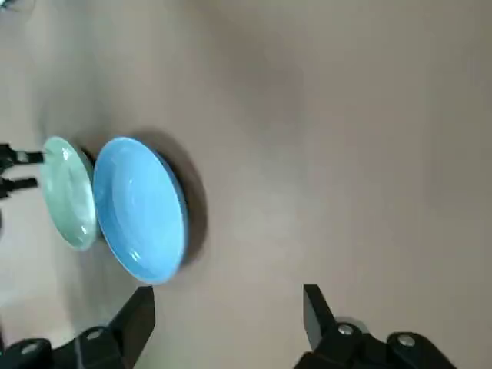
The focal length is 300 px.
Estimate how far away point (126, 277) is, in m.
0.479
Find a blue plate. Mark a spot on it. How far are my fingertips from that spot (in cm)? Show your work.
Where the fingertips would meet: pixel (230, 290), depth ≈ 15.6 cm
Blue plate: pixel (141, 205), depth ≈ 40.7 cm
Ahead = object depth - fingertip depth = 40.7 - 15.6 = 25.1 cm
Right of the fingertips ≈ -13.6 cm
Down from the fingertips ≈ -2.7 cm
Total distance = √(ahead² + right² + down²) = √(25.1² + (-13.6)² + (-2.7)²) = 28.7 cm
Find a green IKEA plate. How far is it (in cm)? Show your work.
Position in the image: (67, 169)
Edge pixels: (63, 139), (73, 247)
Span in the image = √((73 - 63)² + (247 - 139)²) = 108 px
Actual span ≈ 18.2 cm
Distance = focal length · actual span / span in the image = 300 · 18.2 / 108 = 50.6 cm
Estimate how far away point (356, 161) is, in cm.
24.3
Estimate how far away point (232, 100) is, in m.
0.299
